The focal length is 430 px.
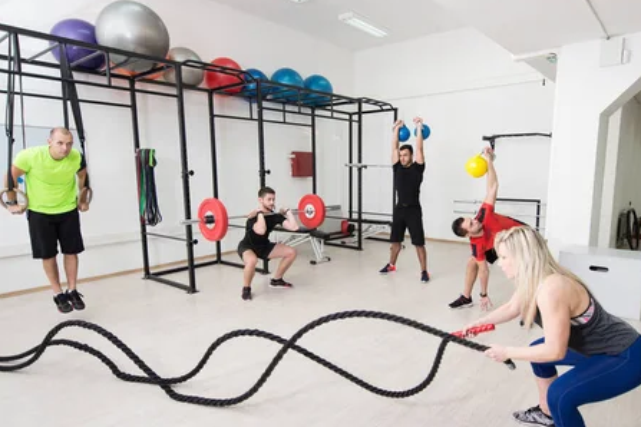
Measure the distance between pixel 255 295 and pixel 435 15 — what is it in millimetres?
4873

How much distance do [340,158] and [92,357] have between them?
5.77 meters

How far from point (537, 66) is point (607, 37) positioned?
1124 millimetres

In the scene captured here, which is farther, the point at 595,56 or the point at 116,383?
the point at 595,56

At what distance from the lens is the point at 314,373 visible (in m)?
2.43

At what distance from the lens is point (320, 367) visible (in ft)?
8.23

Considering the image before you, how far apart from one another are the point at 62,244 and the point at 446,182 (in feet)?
18.6

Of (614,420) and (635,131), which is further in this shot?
(635,131)

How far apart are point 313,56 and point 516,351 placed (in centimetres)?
677

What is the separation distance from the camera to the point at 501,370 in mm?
2379

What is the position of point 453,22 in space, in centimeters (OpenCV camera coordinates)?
(207, -294, 657)

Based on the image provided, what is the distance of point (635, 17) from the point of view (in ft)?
10.3

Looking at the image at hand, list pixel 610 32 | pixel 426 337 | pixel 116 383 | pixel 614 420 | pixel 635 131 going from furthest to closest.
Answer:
pixel 635 131
pixel 610 32
pixel 426 337
pixel 116 383
pixel 614 420

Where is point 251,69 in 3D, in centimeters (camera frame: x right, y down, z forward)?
(-93, -197, 600)

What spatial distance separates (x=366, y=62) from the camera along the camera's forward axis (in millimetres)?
8044

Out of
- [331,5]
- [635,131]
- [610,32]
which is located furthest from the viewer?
[635,131]

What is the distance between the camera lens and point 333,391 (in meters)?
2.22

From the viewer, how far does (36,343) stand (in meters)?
3.05

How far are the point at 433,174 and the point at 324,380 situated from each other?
18.4 feet

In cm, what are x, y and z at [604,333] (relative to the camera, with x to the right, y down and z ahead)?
(96, 40, 136)

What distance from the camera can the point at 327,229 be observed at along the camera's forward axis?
6.56 meters

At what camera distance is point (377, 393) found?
2.05 m

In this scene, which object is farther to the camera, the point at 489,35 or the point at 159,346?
the point at 489,35
